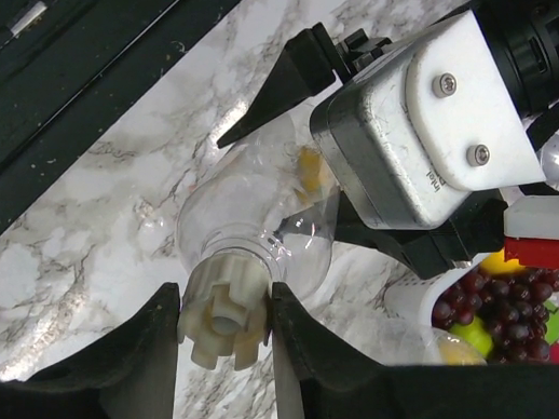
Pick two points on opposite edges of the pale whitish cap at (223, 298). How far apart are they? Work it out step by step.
Physical size ≈ 3.4 cm
Edge pixels: (219, 355), (228, 254)
Apparent size = √((228 - 219)² + (355 - 254)²) = 101 px
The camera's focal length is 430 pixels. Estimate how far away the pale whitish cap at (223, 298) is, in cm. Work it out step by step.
Depth = focal length · physical size / apparent size = 430 · 3.4 / 101 = 14.5 cm
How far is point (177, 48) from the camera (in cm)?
39.5
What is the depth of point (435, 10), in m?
0.509
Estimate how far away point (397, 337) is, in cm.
38.1
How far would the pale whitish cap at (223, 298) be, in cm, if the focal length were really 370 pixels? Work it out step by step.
Depth = focal length · physical size / apparent size = 370 · 3.4 / 101 = 12.5 cm
